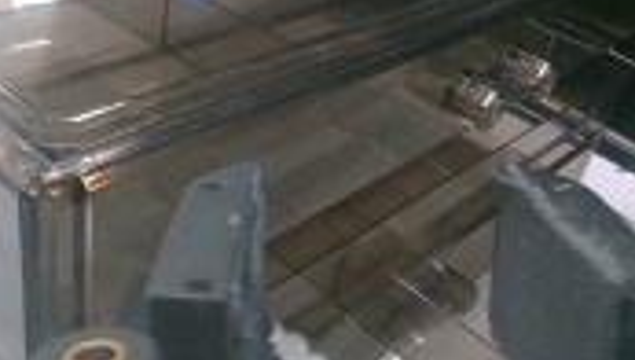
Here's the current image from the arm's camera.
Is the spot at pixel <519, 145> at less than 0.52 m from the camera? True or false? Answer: True
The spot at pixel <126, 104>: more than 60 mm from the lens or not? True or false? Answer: True
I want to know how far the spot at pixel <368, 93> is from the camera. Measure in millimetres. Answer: 143 mm
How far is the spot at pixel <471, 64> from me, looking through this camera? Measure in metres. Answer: 0.170 m
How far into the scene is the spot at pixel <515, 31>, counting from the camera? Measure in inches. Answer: 7.1 in
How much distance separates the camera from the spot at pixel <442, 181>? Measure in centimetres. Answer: 19.5 cm
